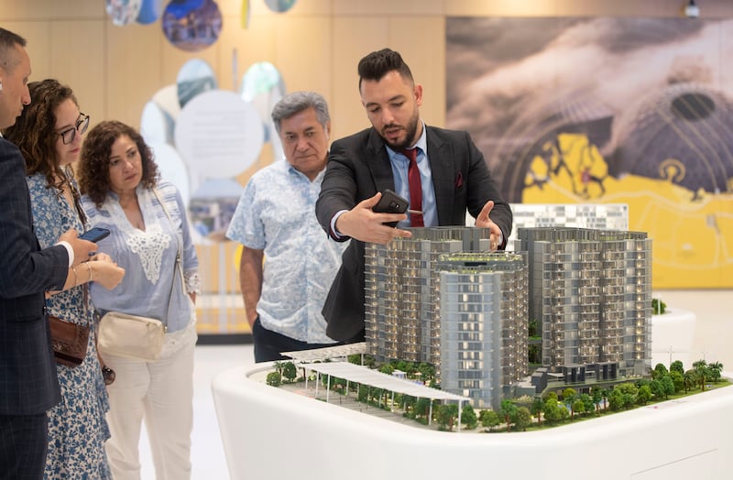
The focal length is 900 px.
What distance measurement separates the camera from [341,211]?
2.58m

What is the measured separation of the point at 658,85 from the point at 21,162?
960 cm

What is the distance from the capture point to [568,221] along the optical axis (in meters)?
5.18

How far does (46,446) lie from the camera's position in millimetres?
2283

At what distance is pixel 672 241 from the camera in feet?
34.8

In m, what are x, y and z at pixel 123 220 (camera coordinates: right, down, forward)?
(-0.95, -0.08, 3.52)

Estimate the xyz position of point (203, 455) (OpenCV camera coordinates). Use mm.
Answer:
(-850, 1127, 4688)

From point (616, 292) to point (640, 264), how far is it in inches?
4.3

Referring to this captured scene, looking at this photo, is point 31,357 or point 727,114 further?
point 727,114

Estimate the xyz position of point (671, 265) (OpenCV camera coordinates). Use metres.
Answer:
(3.61, 0.30, 10.62)

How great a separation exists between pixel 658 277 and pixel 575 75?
101 inches

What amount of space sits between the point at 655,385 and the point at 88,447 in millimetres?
1651

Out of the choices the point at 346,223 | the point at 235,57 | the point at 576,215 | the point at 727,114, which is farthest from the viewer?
the point at 727,114

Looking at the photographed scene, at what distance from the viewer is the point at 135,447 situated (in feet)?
11.5

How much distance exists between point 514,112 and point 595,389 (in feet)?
28.4

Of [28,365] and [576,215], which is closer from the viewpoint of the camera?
[28,365]

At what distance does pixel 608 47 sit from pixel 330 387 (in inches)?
361

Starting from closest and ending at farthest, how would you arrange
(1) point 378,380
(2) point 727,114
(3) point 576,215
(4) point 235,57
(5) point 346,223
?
(1) point 378,380 → (5) point 346,223 → (3) point 576,215 → (4) point 235,57 → (2) point 727,114

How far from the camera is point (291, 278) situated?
12.1 feet

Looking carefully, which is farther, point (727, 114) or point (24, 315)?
point (727, 114)

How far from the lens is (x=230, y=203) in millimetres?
7926

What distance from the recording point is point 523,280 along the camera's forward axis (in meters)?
2.11

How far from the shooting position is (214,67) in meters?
8.76
